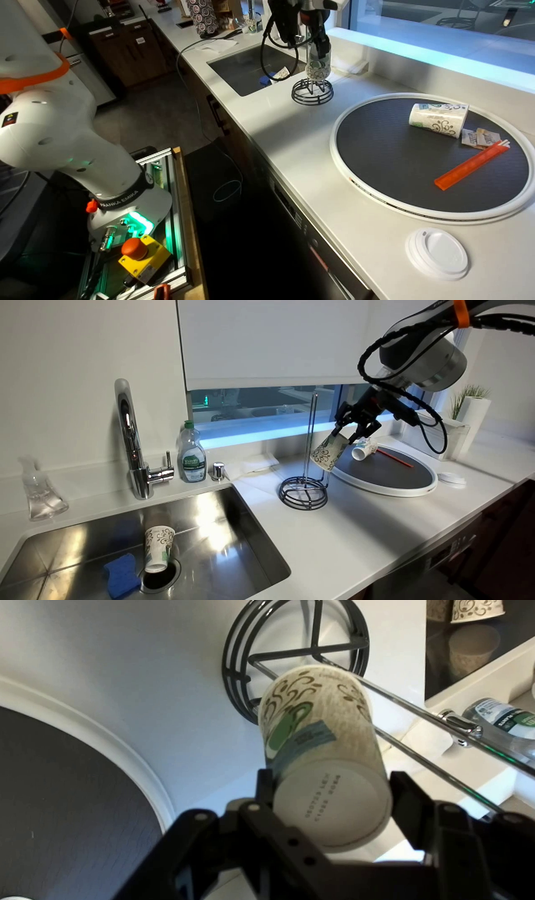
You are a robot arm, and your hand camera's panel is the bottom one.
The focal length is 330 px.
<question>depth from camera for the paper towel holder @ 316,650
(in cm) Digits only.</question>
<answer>33.3</answer>
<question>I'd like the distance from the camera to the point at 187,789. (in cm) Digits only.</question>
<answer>37.8</answer>
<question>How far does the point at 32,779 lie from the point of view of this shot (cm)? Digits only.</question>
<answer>28.2</answer>
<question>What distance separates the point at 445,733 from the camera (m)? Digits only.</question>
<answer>0.492</answer>
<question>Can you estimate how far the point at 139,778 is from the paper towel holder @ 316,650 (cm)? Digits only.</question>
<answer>21.7</answer>
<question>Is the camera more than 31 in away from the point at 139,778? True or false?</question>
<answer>False.</answer>
